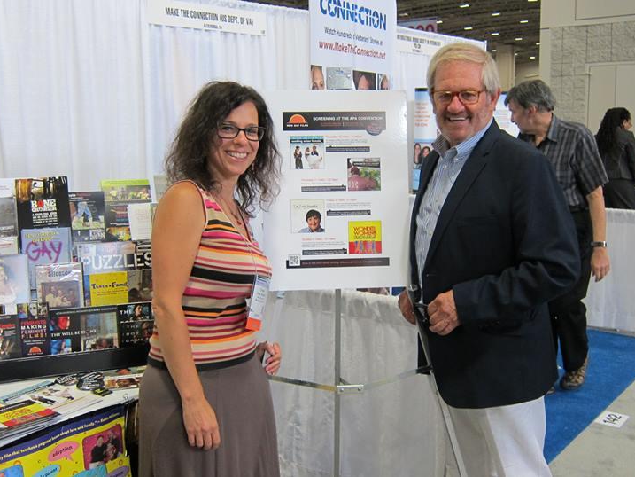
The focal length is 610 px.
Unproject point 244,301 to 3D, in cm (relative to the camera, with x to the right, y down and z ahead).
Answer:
(-18, 16, 150)

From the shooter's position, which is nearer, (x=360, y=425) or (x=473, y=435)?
(x=473, y=435)

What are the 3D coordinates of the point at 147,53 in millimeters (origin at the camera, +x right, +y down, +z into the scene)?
(-896, -975, 3262)

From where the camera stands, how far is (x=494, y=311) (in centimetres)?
145

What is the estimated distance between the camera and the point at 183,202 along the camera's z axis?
1.39m

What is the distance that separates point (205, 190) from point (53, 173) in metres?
1.88

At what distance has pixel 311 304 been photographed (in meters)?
2.51

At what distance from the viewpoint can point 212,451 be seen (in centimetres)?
146

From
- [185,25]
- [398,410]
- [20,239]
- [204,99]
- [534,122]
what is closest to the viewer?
[204,99]

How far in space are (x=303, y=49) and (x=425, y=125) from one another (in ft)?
4.33

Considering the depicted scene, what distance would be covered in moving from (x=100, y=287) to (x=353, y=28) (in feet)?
8.77

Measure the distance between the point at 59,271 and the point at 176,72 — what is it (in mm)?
1887

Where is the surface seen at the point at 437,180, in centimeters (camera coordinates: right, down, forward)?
(33, -16, 168)

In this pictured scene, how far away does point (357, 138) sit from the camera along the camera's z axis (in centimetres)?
204

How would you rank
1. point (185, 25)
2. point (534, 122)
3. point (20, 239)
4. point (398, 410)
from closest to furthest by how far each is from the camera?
point (20, 239)
point (398, 410)
point (534, 122)
point (185, 25)

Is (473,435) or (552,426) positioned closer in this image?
(473,435)

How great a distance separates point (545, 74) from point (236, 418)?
887cm

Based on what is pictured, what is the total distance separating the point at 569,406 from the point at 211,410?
8.13 feet

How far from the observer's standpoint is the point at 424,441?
2.15 m

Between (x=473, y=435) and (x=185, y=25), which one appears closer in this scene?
(x=473, y=435)

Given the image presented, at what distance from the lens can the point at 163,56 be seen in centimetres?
335

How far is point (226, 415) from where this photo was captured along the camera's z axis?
1.48 m

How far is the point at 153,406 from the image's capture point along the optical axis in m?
1.44
